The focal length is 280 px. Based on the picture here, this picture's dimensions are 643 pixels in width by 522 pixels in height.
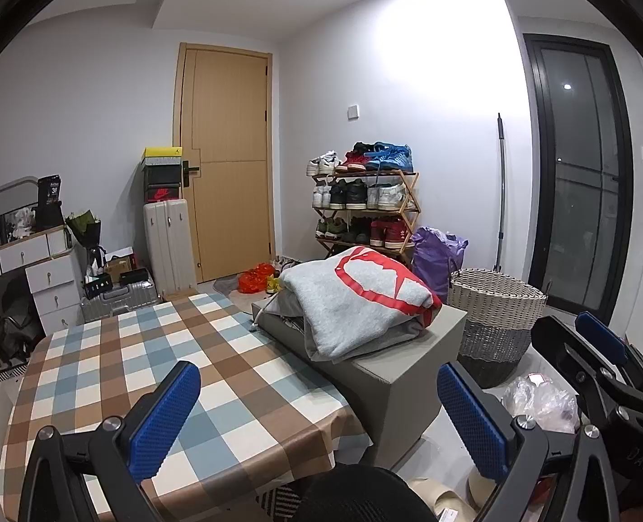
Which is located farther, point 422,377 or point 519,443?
point 422,377

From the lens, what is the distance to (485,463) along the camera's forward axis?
0.204 feet

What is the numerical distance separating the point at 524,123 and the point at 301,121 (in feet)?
5.416

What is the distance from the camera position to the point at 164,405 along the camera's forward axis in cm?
7.9

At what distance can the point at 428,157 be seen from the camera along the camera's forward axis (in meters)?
1.385

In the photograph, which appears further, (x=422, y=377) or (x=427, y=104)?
(x=427, y=104)

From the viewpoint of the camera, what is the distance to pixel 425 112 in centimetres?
132.8

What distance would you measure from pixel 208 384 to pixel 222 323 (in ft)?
0.780

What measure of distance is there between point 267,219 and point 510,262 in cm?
191.9

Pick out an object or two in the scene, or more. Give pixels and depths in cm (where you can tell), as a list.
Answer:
- woven laundry basket (494, 320): 85.2 cm
- shoe rack (367, 211)
- folded grey sweatshirt (354, 304): 46.9 cm
- purple bag (435, 257): 119.7 cm
- plastic bag (539, 401): 41.5 cm
- grey box (401, 383): 39.9 cm

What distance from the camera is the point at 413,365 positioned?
41.4 centimetres

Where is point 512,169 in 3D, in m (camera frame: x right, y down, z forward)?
(0.914, -0.464, 1.069)

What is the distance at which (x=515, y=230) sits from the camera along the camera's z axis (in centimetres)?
112.6

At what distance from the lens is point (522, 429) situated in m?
0.061

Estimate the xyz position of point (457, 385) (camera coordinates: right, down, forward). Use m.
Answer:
(0.054, 0.048, 0.093)

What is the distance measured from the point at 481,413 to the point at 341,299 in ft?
1.331

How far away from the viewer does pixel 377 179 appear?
4.506 ft
